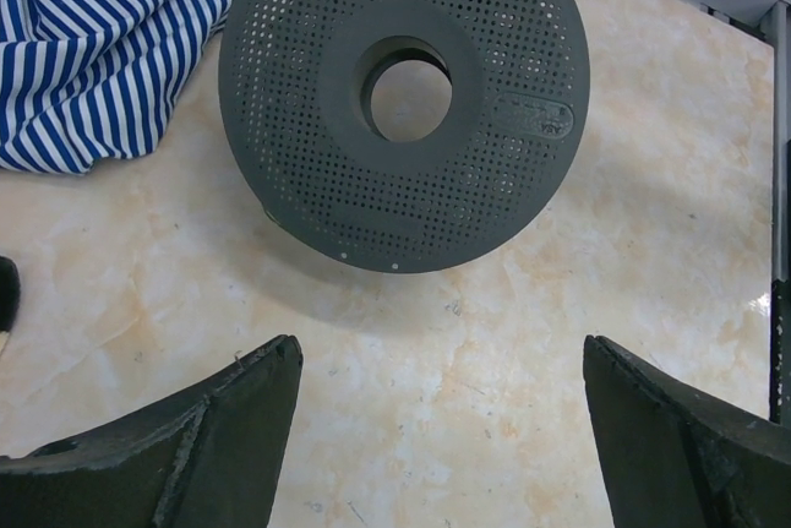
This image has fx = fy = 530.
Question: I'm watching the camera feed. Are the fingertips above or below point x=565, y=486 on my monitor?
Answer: Above.

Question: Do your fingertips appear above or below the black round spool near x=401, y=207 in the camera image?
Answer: Below.

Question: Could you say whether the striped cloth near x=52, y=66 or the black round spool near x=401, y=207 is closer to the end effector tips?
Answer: The black round spool.

